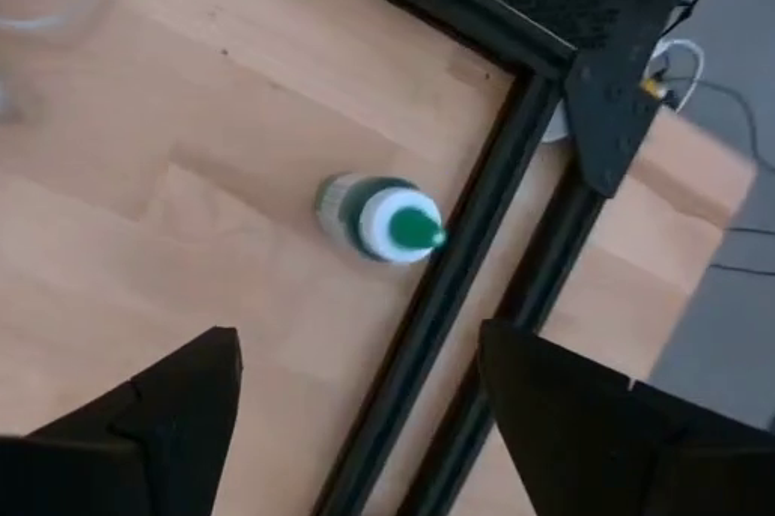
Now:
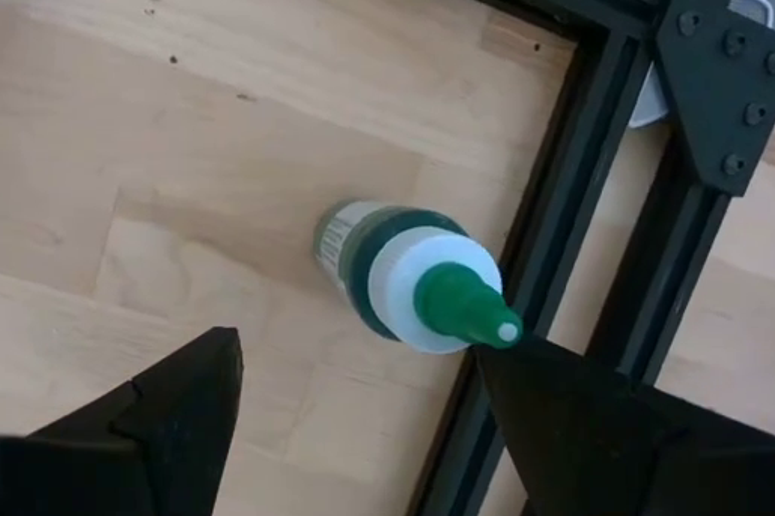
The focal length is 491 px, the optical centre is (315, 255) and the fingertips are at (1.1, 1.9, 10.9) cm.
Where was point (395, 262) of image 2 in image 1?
[379, 205]
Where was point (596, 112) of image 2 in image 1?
[521, 128]
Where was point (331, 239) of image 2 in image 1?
[331, 197]
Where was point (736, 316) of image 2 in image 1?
[604, 287]
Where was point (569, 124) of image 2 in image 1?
[502, 134]
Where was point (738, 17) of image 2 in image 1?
[618, 75]
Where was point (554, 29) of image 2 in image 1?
[500, 65]
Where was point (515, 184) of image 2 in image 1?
[461, 173]
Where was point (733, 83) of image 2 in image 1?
[612, 119]
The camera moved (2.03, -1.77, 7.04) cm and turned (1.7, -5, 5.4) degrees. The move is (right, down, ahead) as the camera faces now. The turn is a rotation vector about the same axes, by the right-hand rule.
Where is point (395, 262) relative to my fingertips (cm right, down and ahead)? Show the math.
Same point in image 1: (379, 205)
Lens distortion: small
Corrected for the turn = (379, 205) rotated by (-1.7, 5, -5.4) degrees = (418, 211)
Shift in y = 211 − 262 = -51 px
Pixels from centre = 211 − 255 = -44 px
Depth = (focal length × move down − pixels from centre × move ahead) ÷ shift = (491 × (-1.77) − (-44) × 7.04) ÷ (-51) = (-869.07 − (-309.76)) ÷ (-51) = -559.31 ÷ (-51) = 11.0 cm
Right of the camera = (x − centre x) × depth ÷ focal length = (395 − 315) × 11.0 ÷ 491 = 1.8 cm
Down from the camera = (y − centre y) × depth ÷ focal length = (262 − 255) × 11.0 ÷ 491 = 0.2 cm
From the fingertips = (right, down, depth) − fingertips = (1.8, 0.2, 11.0) − (1.1, 1.9, 10.9) = (0.7, -1.7, 0.1) cm
If I closed now, would that point be between the fingertips? maybe
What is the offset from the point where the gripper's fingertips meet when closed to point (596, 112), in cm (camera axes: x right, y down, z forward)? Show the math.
Same point in image 1: (521, 128)
Lens distortion: small
Corrected for the turn = (521, 128) rotated by (-1.7, 5, -5.4) degrees = (559, 117)
Shift in x = 559 − 596 = -37 px
Pixels from centre = 559 − 315 = 244 px
Depth = (focal length × move right − pixels from centre × move ahead) ÷ shift = (491 × 2.03 − 244 × 7.04) ÷ (-37) = (996.73 − 1717.76) ÷ (-37) = -721.03 ÷ (-37) = 19.5 cm
Right of the camera ≈ 11.3 cm
Down from the camera ≈ -5.8 cm
From the fingertips = (right, down, depth) − fingertips = (11.3, -5.8, 19.5) − (1.1, 1.9, 10.9) = (10.2, -7.7, 8.6) cm
If I closed now, would that point be between the fingertips? no
